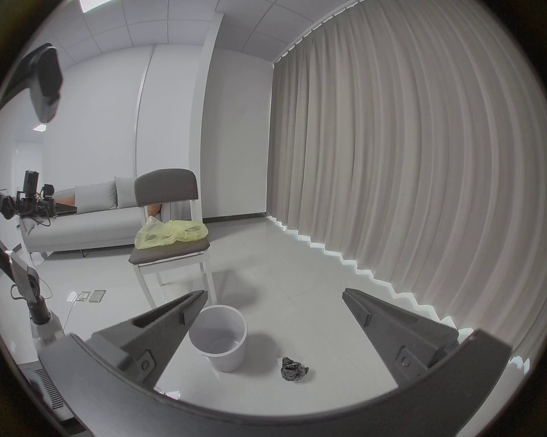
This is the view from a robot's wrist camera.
Now determine: the point at column 272, row 193 or the point at column 337, row 246, which is farther from the camera?
the point at column 272, row 193
Give the depth of the point at column 263, row 256 relative to the camera.
141 cm
From the point at column 272, row 193, how far is the point at column 287, row 319?
195 cm
